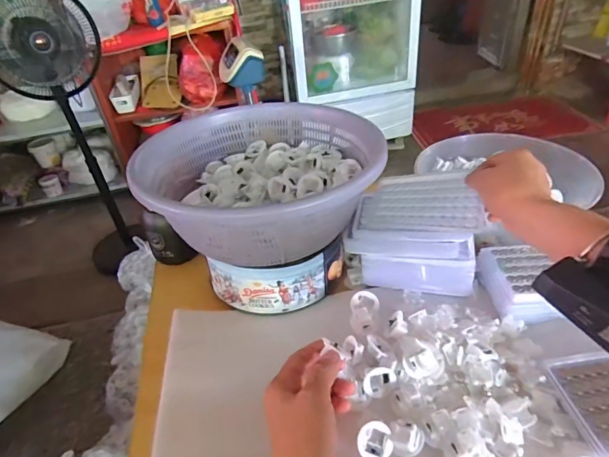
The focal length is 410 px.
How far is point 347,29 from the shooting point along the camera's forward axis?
2025mm

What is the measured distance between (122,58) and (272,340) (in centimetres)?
211.8

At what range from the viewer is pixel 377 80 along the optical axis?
2.094 meters

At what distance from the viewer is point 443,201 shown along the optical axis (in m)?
0.487

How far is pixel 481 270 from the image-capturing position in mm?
517

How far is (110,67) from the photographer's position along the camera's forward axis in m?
1.871

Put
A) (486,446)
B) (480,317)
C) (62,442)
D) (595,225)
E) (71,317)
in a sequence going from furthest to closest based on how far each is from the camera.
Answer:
(71,317) > (62,442) > (480,317) > (486,446) > (595,225)

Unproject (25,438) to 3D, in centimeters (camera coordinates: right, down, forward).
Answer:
(-73.8, 55.5, 107.3)

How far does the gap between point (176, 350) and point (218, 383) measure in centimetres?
5.7

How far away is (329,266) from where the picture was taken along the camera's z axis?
517 mm

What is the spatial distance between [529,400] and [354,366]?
0.164 meters

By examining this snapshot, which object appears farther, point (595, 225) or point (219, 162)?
point (219, 162)

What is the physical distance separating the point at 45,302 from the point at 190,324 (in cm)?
129.5

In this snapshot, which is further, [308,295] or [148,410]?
[308,295]

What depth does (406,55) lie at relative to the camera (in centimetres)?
203.0

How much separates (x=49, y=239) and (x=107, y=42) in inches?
31.04

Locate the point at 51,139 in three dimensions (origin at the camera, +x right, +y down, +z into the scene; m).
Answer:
(-1.263, -0.442, 2.029)

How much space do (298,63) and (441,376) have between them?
177.0 cm

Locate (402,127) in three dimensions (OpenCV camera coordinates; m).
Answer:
(0.534, -0.552, 2.269)

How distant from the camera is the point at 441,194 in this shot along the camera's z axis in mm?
496

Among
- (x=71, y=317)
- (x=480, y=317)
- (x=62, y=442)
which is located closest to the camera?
(x=480, y=317)

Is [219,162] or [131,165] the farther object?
[219,162]

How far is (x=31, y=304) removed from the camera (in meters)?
1.447
